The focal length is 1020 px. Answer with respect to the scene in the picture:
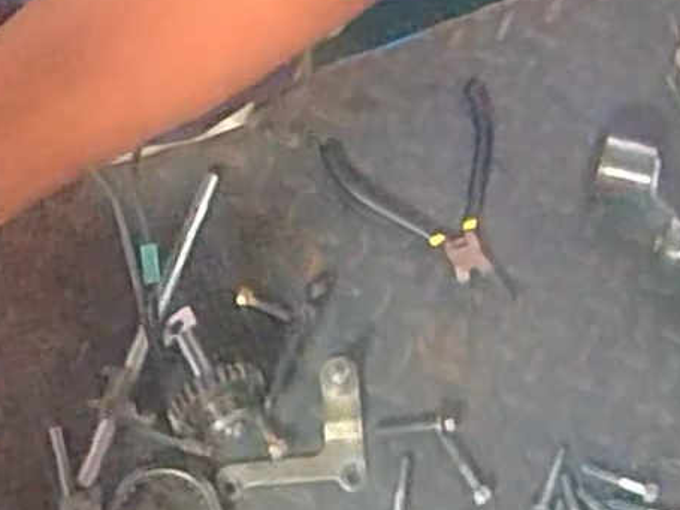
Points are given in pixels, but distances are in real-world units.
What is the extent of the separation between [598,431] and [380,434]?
0.454 feet

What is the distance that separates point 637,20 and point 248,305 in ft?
1.115

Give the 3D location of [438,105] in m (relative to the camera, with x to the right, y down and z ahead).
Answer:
(0.068, -0.103, 0.707)

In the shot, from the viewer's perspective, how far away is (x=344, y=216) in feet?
2.256

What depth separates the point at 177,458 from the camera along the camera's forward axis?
2.120 feet

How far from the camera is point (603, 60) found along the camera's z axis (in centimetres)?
71.3

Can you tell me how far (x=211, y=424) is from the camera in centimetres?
61.7

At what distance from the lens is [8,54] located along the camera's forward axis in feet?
1.075

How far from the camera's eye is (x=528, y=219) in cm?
68.9

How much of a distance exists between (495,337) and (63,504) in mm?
293

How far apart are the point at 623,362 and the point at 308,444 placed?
0.210 meters

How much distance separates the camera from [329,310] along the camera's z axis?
0.676 metres

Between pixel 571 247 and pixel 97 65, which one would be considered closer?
pixel 97 65

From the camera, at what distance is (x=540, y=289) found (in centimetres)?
67.6

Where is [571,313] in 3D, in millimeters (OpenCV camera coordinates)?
(152, 38, 671)

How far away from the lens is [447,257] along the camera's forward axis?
67.5cm

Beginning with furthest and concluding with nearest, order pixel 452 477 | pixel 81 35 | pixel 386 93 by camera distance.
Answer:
pixel 386 93, pixel 452 477, pixel 81 35

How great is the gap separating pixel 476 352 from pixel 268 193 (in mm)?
176

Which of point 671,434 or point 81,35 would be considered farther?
point 671,434

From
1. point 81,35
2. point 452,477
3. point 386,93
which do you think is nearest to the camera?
point 81,35

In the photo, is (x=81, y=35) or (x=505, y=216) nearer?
(x=81, y=35)

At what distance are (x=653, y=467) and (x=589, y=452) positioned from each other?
40mm

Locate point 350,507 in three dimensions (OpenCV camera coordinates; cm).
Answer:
(0.7, 15.9, 64.3)
